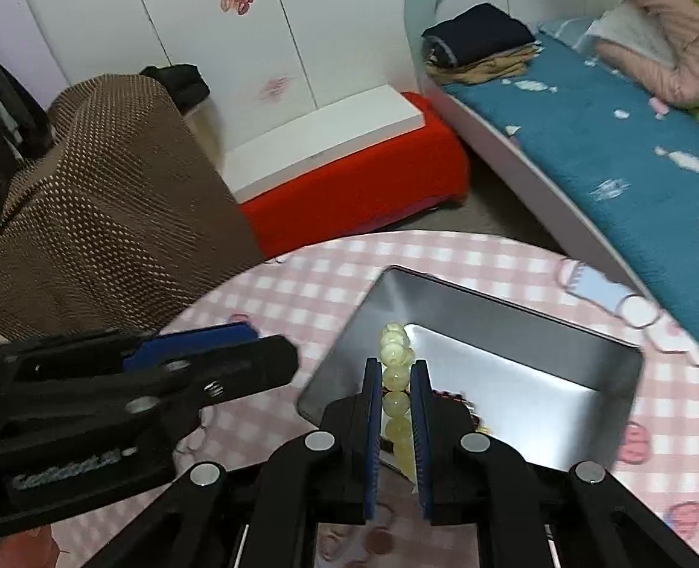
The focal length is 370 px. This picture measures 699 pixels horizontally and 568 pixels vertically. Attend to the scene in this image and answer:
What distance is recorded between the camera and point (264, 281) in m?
0.320

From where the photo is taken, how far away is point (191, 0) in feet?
2.654

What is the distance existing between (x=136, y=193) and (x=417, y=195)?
32.40 inches

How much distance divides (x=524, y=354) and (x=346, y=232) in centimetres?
100.5

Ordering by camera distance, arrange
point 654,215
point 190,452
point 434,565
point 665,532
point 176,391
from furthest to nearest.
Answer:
point 654,215 → point 190,452 → point 434,565 → point 176,391 → point 665,532

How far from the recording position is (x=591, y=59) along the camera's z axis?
0.902 meters

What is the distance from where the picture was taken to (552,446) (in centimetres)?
17.2

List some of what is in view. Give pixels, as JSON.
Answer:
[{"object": "pale yellow-green beaded bracelet", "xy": [398, 368]}]

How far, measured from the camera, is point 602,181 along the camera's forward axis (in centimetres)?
60.5

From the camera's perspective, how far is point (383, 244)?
30.1 cm

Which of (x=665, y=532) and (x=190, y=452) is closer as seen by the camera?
(x=665, y=532)

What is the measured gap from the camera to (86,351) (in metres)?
0.119

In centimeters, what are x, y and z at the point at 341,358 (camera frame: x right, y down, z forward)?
(-0.4, 3.8, 18.8)

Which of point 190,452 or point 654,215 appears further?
point 654,215

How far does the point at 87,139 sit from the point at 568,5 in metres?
1.637

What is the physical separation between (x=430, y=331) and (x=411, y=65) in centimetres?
122.1

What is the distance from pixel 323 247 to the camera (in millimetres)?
321

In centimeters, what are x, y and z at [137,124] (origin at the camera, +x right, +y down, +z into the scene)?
(-44.1, -31.6, 62.0)
